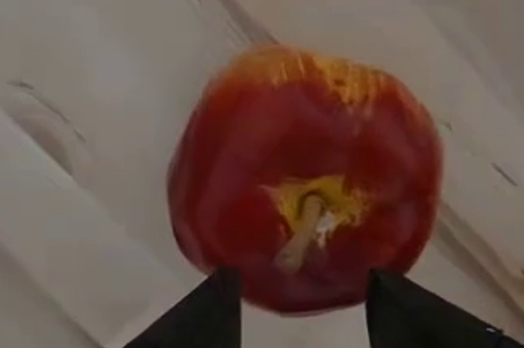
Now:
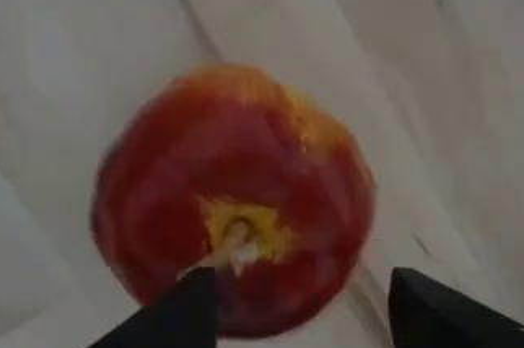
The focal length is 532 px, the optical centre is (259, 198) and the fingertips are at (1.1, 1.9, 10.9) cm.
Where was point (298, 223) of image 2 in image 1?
[366, 183]
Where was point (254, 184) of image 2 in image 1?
[312, 158]
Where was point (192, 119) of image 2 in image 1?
[234, 114]
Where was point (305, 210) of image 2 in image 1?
[369, 168]
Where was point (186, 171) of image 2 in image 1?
[243, 165]
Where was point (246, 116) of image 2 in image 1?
[282, 96]
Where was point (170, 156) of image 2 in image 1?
[224, 156]
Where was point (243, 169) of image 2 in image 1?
[296, 148]
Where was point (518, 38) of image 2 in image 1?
out of view
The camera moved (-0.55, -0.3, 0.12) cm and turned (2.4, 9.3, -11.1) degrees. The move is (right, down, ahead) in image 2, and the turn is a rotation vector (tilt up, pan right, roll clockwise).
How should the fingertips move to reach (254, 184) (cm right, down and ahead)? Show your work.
Match in image 1: (312, 158)
Lens distortion: small
Corrected for the turn = (312, 158) rotated by (-2.4, -9.3, 11.1) degrees = (230, 183)
Shift in x = 230 − 254 = -24 px
Pixels from centre = 230 − 259 = -29 px
Depth = (focal length × move right − pixels from centre × move ahead) / shift = (532 × (-0.55) − (-29) × 0.12) / (-24) = (-292.6 − (-3.48)) / (-24) = -289.12 / (-24) = 12.0 cm
Right of the camera = (x − centre x) × depth / focal length = (254 − 259) × 12.0 / 532 = -0.1 cm
Down from the camera = (y − centre y) × depth / focal length = (184 − 198) × 12.0 / 532 = -0.3 cm
From the fingertips = (right, down, depth) − fingertips = (-0.1, -0.3, 12.0) − (1.1, 1.9, 10.9) = (-1.2, -2.2, 1.1) cm
Between the fingers? no
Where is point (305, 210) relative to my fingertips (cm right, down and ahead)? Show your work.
Match in image 1: (369, 168)
Lens distortion: small
Corrected for the turn = (369, 168) rotated by (-2.4, -9.3, 11.1) degrees = (283, 204)
Shift in x = 283 − 305 = -22 px
Pixels from centre = 283 − 259 = 24 px
Depth = (focal length × move right − pixels from centre × move ahead) / shift = (532 × (-0.55) − 24 × 0.12) / (-22) = (-292.6 − 2.88) / (-22) = -295.48 / (-22) = 13.4 cm
Right of the camera = (x − centre x) × depth / focal length = (305 − 259) × 13.4 / 532 = 1.2 cm
Down from the camera = (y − centre y) × depth / focal length = (210 − 198) × 13.4 / 532 = 0.3 cm
From the fingertips = (right, down, depth) − fingertips = (1.2, 0.3, 13.4) − (1.1, 1.9, 10.9) = (0.1, -1.6, 2.5) cm
Between the fingers? no
